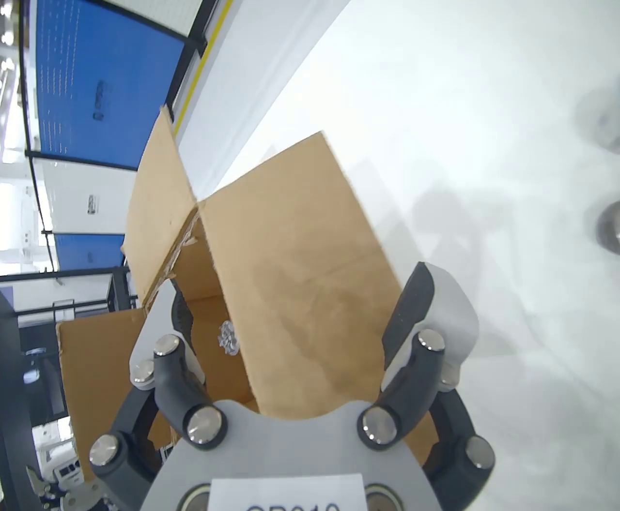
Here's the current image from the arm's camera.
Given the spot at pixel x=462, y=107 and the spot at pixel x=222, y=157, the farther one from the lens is the spot at pixel x=222, y=157.
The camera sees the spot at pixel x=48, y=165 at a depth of 220.6 centimetres.
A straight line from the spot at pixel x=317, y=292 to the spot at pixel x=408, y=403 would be 9.9 centimetres long.
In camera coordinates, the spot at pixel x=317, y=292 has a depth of 15.8 centimetres.
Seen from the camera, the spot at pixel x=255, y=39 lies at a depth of 135.2 centimetres.
